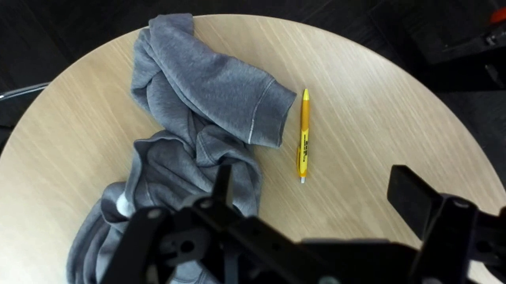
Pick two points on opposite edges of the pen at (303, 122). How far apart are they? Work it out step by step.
True size ≈ 13.8 cm
Edge pixels: (301, 182), (305, 89)
Size in the image = √((305 - 301)² + (182 - 89)²) = 93 px
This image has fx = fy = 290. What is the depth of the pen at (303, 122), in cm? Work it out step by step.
Distance from the camera = focal length × true size / size in the image = 290 × 13.8 / 93 = 43.0 cm
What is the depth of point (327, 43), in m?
0.405
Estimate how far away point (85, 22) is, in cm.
128.3
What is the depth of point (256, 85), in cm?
41.5
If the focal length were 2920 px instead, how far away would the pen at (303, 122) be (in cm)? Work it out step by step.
Distance from the camera = focal length × true size / size in the image = 2920 × 13.8 / 93 = 433.3 cm
